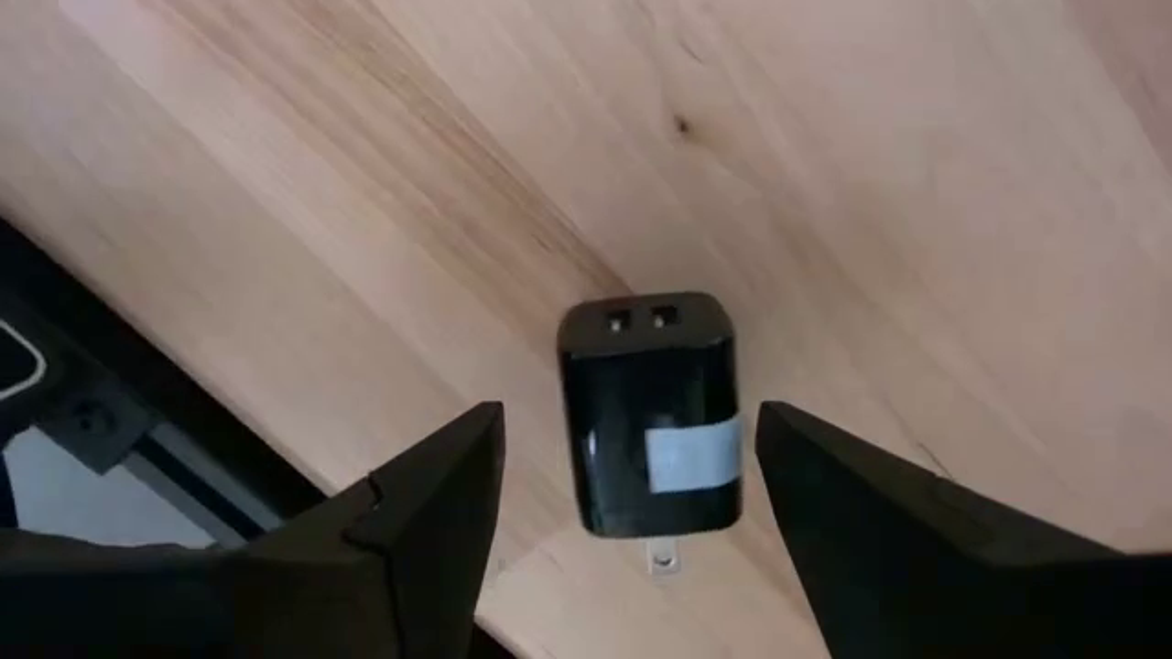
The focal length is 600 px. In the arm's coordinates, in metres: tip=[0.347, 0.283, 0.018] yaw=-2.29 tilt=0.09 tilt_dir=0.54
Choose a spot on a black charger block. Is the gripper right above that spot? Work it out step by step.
Black charger block: pixel (651, 436)
Going straight down, the gripper lands at: (640, 427)
Offset right in the picture ≈ 0.001 m
Offset up in the picture ≈ 0.000 m
Picture right, in the arm's axes = (cos(yaw), sin(yaw)) = (cos(-2.29), sin(-2.29)) = (-0.659, -0.752)
Picture up, in the arm's axes = (-sin(yaw), cos(yaw)) = (0.752, -0.659)
Move = offset right × picture right + offset up × picture up = 0.001 × (-0.659, -0.752) + 0.000 × (0.752, -0.659) = (-0.001, -0.001) m
Target = tip + move = (0.347, 0.283) + (-0.001, -0.001) = (0.346, 0.282) m
Length of the move = √((-0.001)² + (-0.001)²) = 0.001 m
Lined up (within 0.02 m)? 0.001 < 0.02, so yes
